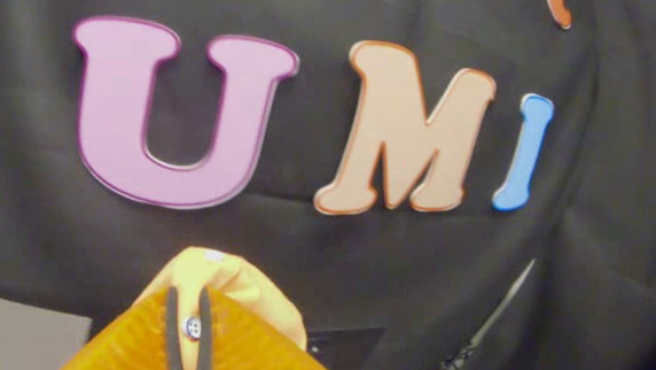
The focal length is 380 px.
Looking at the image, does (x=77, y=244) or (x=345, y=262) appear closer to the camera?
(x=77, y=244)

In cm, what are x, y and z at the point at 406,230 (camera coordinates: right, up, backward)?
(15.2, -9.8, -69.7)

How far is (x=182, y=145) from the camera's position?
49.7 cm

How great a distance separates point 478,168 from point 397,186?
21.0 cm

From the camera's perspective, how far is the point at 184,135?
49.2 cm

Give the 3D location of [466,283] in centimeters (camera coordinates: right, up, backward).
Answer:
(35.4, -27.1, -84.5)

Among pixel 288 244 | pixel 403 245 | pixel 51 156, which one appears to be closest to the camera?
pixel 51 156

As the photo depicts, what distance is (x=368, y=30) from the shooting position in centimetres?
54.1

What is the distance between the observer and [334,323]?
0.722 metres

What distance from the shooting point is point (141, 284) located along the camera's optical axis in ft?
1.793

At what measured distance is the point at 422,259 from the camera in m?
0.745

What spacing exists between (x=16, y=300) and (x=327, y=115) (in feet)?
2.149

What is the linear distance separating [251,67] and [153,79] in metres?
0.140

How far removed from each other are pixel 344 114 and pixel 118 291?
0.493 meters

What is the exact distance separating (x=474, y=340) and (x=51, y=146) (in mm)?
1218

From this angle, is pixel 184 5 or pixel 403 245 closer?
pixel 184 5

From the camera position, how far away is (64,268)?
1.605ft

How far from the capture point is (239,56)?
0.479 metres

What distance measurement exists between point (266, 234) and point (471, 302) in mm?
637

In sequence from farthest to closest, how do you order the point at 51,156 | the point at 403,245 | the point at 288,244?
the point at 403,245
the point at 288,244
the point at 51,156

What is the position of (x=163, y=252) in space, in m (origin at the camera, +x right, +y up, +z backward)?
(-0.248, -0.127, -0.540)

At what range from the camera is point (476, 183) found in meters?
0.736

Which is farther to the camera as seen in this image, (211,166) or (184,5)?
(211,166)
